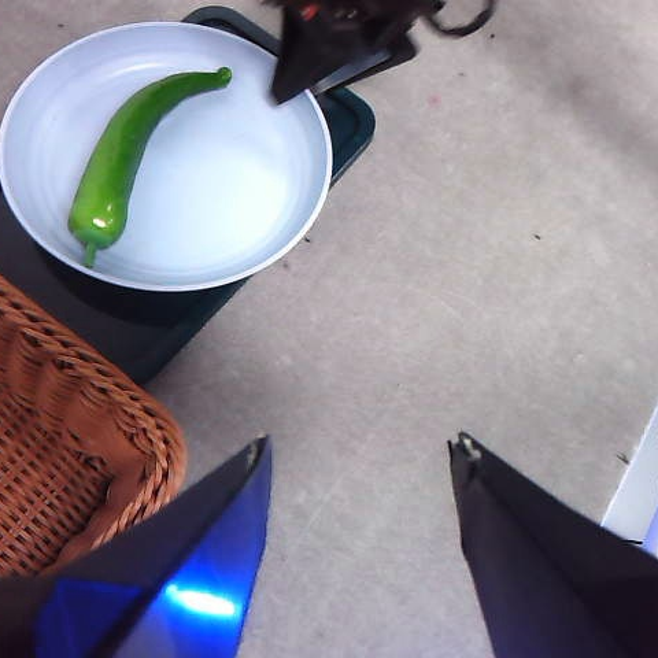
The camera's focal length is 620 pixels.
Prompt: How far ahead of the fingertips, along the gripper's axis, is the basket located at (11, 427)?
Response: Something like 183 millimetres.

Prompt: gripper to the basket located at (11, 427): go left or go right?
Response: My answer: left.

